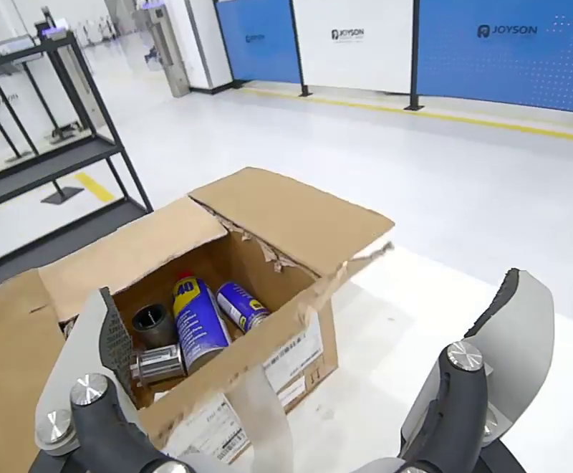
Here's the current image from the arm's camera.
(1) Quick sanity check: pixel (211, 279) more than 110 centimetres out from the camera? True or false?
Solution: False
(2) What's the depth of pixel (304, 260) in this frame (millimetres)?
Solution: About 380 millimetres
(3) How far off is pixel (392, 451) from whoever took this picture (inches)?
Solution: About 14.0 inches
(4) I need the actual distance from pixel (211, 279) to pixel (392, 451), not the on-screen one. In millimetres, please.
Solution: About 360 millimetres
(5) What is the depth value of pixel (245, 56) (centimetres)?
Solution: About 436.8 centimetres
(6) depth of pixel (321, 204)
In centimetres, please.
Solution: About 46.8 centimetres
